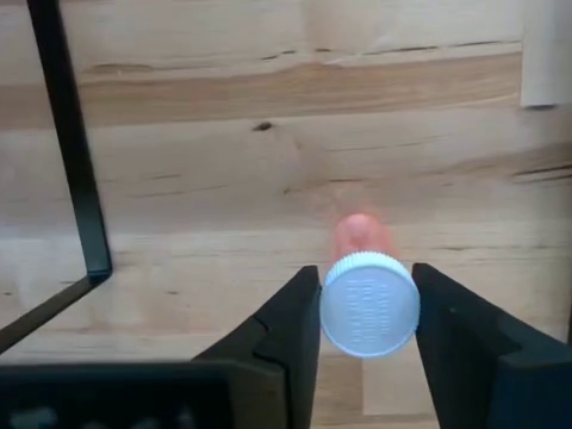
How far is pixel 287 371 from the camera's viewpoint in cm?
6.0

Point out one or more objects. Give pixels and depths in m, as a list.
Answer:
- pink bottle [356, 231]: 0.151 m

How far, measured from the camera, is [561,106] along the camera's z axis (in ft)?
0.431

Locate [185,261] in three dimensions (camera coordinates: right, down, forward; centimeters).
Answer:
(-4.2, 2.0, 16.9)

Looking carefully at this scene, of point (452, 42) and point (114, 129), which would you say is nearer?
point (452, 42)

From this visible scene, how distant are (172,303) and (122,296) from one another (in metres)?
0.022

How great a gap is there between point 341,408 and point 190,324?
0.079 m

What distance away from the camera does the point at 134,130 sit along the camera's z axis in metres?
0.158

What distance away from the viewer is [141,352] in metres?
0.183

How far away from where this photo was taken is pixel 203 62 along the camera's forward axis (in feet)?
0.485

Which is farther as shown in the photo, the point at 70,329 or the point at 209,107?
the point at 70,329

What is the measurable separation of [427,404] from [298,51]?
0.160 metres

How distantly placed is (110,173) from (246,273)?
0.068 meters

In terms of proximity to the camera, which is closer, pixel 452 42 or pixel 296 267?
pixel 452 42

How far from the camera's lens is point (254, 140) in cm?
15.2

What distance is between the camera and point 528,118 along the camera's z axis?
5.28 inches

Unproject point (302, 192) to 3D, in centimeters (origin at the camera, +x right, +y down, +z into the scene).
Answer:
(0.7, -0.9, 15.4)

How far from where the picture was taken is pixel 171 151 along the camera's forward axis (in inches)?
6.22
